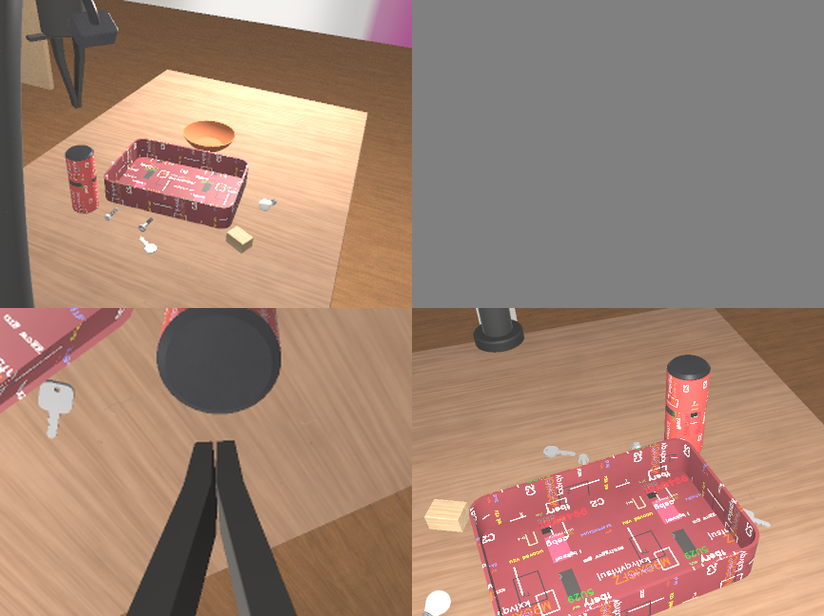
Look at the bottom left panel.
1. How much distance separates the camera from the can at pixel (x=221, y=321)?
26.8 centimeters.
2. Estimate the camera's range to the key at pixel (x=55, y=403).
44.6 centimeters.
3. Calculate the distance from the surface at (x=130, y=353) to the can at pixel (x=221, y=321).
16.8 centimeters.
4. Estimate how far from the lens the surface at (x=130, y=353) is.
42.6 centimeters.
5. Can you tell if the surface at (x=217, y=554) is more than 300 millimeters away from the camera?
Yes.
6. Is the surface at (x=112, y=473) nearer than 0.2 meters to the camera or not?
No.
